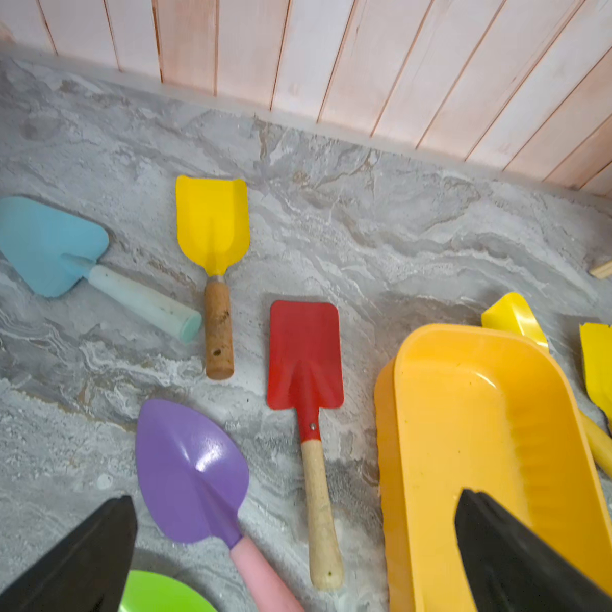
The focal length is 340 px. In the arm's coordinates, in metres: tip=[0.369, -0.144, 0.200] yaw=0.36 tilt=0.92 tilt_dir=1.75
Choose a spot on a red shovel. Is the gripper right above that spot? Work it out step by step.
Red shovel: pixel (306, 355)
Going straight down, the gripper lands at: (240, 490)
Gap right in the image ≈ 0.052 m
Gap up in the image ≈ 0.101 m
Image right, in the arm's axes = (cos(yaw), sin(yaw)) = (cos(0.36), sin(0.36)) = (0.936, 0.352)
Image up, in the arm's axes = (-sin(yaw), cos(yaw)) = (-0.352, 0.936)
Move = gap right * image right + gap up * image up = 0.052 * (0.936, 0.352) + 0.101 * (-0.352, 0.936) = (0.013, 0.113) m
Goal = tip + move = (0.369, -0.144) + (0.013, 0.113) = (0.382, -0.031) m
Length of the move = sqrt(0.013^2 + 0.113^2) = 0.114 m
Lined up (within 0.02 m)? 0.114 >= 0.02, so no
